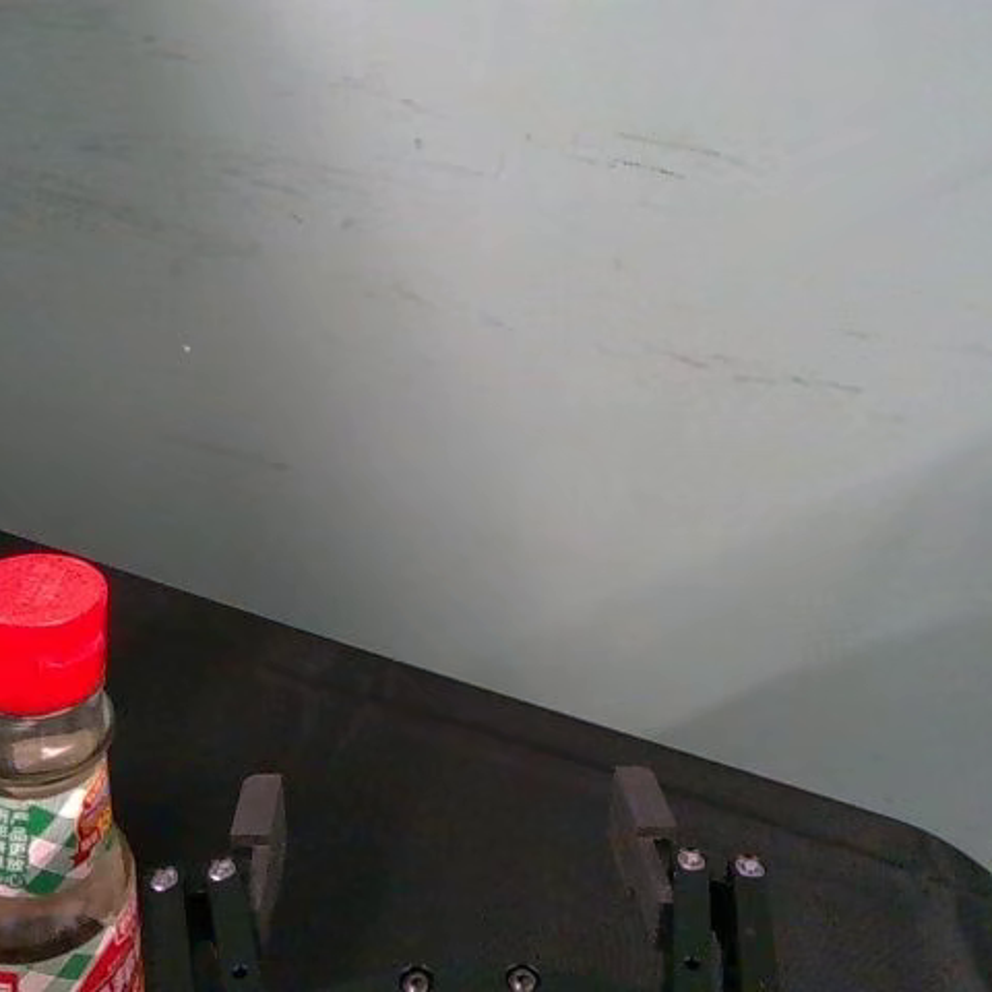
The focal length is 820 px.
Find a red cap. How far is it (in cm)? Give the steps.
Position in the image: (32, 608)
Edges: (35, 554), (35, 716)
Apparent span = 716 - 554 = 162 px
Physical span ~ 3.5 cm
Depth = focal length * physical span / apparent span = 820 * 3.5 / 162 = 17.7 cm
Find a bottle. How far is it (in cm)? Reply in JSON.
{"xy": [36, 900], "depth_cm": 19.3}
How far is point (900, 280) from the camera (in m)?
0.58
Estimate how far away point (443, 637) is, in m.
0.80
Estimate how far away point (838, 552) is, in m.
0.66
